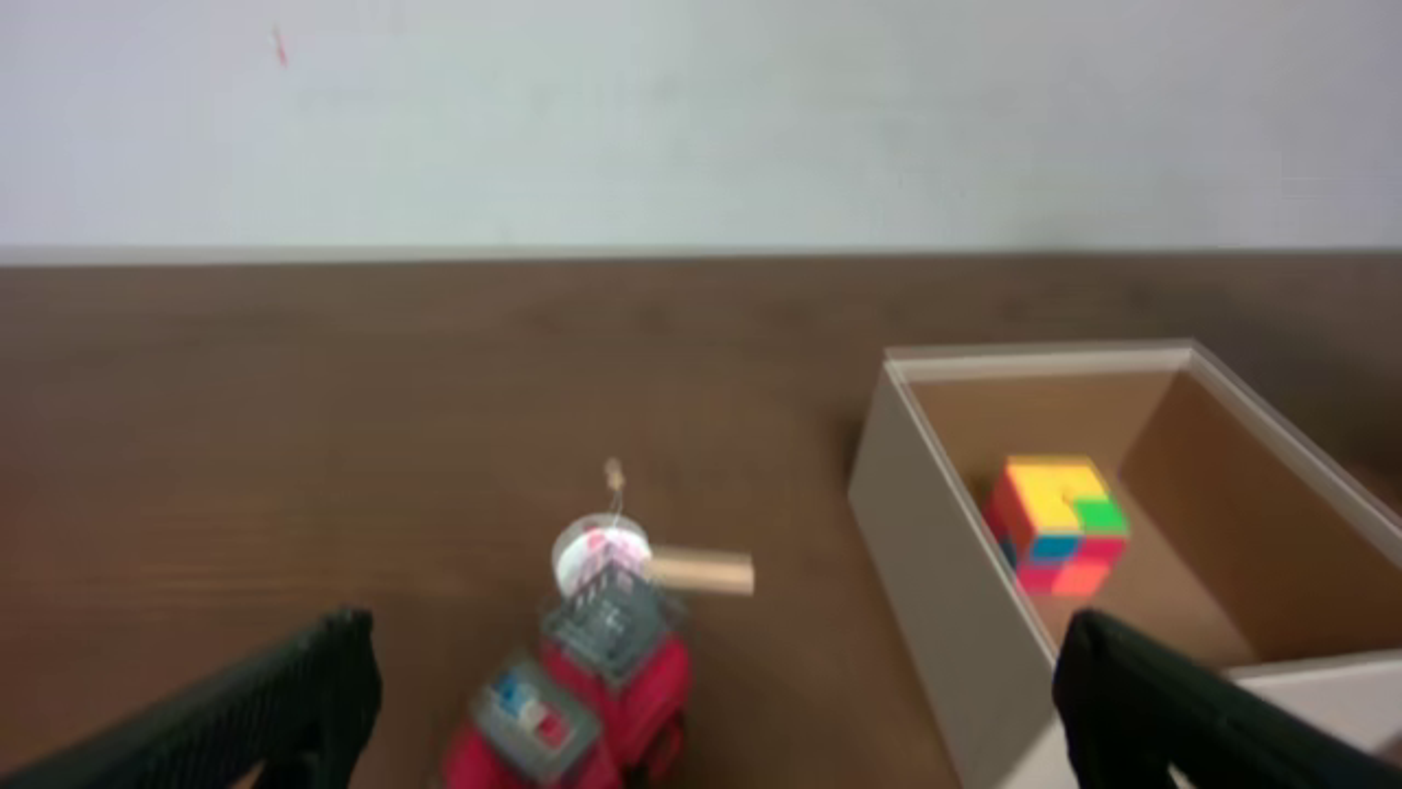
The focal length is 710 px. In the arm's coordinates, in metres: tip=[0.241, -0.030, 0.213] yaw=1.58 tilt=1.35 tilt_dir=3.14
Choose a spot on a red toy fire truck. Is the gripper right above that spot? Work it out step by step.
Red toy fire truck: pixel (577, 726)
Where the gripper would land: below the picture
Error right in the picture ~ -0.031 m
Error up in the picture ~ 0.065 m
Picture right, in the arm's axes = (cos(yaw), sin(yaw)) = (cos(1.58), sin(1.58)) = (-0.009, 1.000)
Picture up, in the arm's axes = (-sin(yaw), cos(yaw)) = (-1.000, -0.009)
Move = error right * picture right + error up * picture up = -0.031 * (-0.009, 1.000) + 0.065 * (-1.000, -0.009) = (-0.065, -0.032) m
New position = tip + move = (0.241, -0.030) + (-0.065, -0.032) = (0.176, -0.062) m
Length of the move = sqrt((-0.065)**2 + (-0.032)**2) = 0.072 m
Lined up (within 0.02 m)? 0.072 >= 0.02, so no
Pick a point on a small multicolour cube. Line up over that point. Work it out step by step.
Small multicolour cube: pixel (1054, 516)
Where the gripper would land: below the picture
Error right in the picture ~ 0.187 m
Error up in the picture ~ 0.186 m
Picture right, in the arm's axes = (cos(yaw), sin(yaw)) = (cos(1.58), sin(1.58)) = (-0.009, 1.000)
Picture up, in the arm's axes = (-sin(yaw), cos(yaw)) = (-1.000, -0.009)
Move = error right * picture right + error up * picture up = 0.187 * (-0.009, 1.000) + 0.186 * (-1.000, -0.009) = (-0.188, 0.185) m
New position = tip + move = (0.241, -0.030) + (-0.188, 0.185) = (0.053, 0.155) m
Length of the move = sqrt((-0.188)**2 + 0.185**2) = 0.264 m
Lined up already (within 0.02 m)? 0.264 >= 0.02, so no
